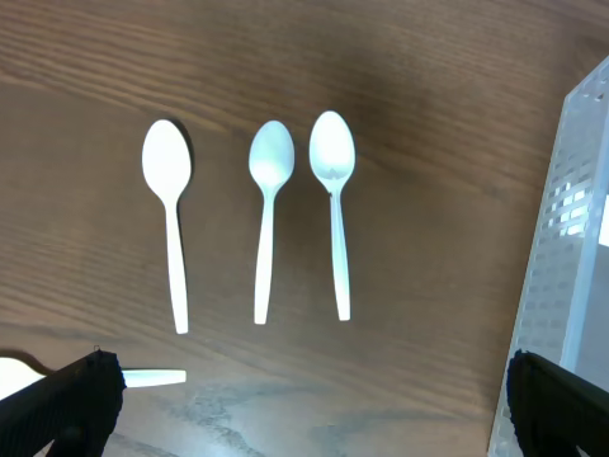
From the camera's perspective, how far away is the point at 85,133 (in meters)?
0.35

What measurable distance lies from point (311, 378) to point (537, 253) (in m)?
0.21

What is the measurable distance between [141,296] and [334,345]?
15.5cm

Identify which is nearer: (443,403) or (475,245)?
(443,403)

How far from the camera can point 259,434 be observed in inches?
12.02

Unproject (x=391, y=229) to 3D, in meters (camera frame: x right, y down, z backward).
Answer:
(0.072, 0.001, -0.340)

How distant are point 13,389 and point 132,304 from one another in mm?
101

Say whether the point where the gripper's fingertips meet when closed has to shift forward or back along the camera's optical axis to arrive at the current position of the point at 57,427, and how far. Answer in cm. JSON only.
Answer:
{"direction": "back", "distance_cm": 2.0}

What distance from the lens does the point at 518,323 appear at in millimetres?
323

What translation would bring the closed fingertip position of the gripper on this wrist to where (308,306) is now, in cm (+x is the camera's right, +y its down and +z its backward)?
(0.3, 2.8, -23.0)

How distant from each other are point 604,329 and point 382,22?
325 mm

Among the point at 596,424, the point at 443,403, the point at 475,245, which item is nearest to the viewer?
the point at 596,424

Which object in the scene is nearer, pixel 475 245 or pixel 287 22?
pixel 475 245

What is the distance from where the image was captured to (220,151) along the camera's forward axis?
1.138 feet

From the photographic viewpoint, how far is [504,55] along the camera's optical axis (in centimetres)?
37.7

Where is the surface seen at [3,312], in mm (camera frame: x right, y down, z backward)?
(-231, 65, -315)

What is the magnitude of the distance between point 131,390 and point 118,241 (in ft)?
0.37

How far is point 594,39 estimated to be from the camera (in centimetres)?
38.4

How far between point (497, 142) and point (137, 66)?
12.70 inches

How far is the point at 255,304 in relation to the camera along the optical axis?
32.4cm

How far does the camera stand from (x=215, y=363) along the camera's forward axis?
1.030ft

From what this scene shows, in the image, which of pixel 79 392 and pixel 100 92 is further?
pixel 100 92

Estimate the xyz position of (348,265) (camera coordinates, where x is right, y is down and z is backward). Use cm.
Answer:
(3.5, 3.0, -33.2)

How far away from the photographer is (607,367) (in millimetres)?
321

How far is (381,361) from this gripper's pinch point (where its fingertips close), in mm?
241

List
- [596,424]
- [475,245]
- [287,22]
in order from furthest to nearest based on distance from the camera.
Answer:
1. [287,22]
2. [475,245]
3. [596,424]

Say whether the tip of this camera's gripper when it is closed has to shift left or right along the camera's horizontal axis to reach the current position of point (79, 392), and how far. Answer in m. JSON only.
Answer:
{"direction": "left", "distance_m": 0.045}
